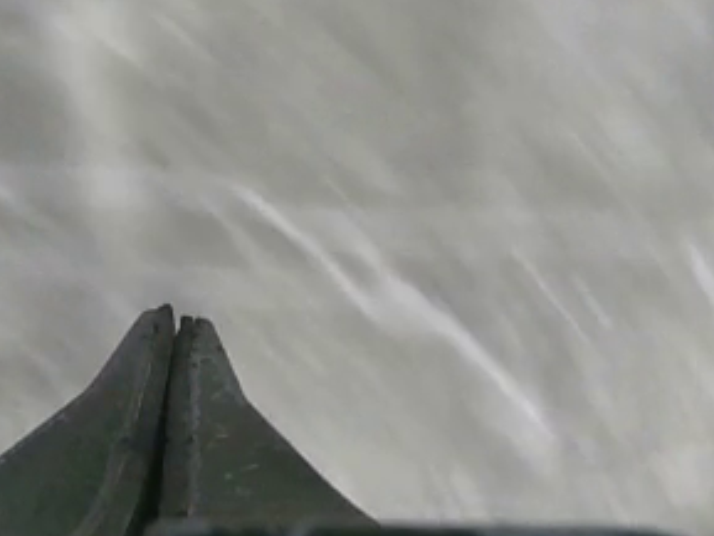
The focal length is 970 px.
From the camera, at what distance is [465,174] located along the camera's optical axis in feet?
0.886

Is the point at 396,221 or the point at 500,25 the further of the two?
the point at 396,221

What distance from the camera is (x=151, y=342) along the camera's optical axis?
0.125 metres

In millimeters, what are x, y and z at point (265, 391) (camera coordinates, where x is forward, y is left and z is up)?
(294, 28, -37)

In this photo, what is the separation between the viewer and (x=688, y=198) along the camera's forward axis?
0.989ft

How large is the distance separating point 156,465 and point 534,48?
19.2 cm

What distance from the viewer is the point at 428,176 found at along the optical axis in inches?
10.49

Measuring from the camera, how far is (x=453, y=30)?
0.243 m

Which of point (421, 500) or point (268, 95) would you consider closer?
point (268, 95)

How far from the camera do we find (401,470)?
333mm

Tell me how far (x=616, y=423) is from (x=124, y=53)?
0.727 feet

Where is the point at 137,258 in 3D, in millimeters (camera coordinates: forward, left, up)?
(252, 58, 3)

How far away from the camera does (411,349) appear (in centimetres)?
30.2

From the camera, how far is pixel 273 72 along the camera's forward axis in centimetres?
23.4

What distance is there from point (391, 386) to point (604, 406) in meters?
0.082

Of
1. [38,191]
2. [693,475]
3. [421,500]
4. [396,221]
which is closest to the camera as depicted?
[38,191]

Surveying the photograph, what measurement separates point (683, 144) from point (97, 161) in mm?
165

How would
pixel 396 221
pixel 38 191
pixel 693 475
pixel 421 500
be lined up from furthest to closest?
pixel 693 475, pixel 421 500, pixel 396 221, pixel 38 191

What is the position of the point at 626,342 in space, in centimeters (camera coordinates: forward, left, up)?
(33.0, -8.6, -2.4)

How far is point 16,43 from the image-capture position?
20.8 cm

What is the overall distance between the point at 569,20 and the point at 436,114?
0.133 feet

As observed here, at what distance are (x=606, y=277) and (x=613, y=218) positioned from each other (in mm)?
22

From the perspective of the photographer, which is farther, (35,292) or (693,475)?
(693,475)
